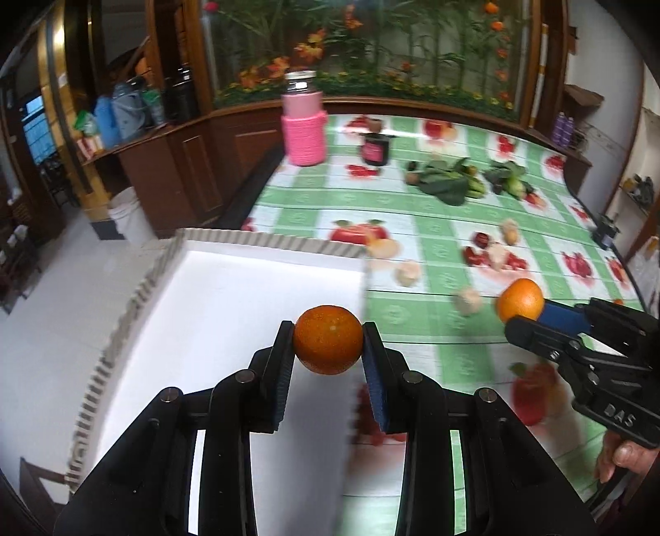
> Planning a pinch grasp: is the orange narrower than the 2 cm finger gap? Yes or no?
No.
> Please report the distance between the lens and the counter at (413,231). Measure in cm. A rough figure will do.
33
> What's farther from the viewpoint: the orange or the white tray?
white tray
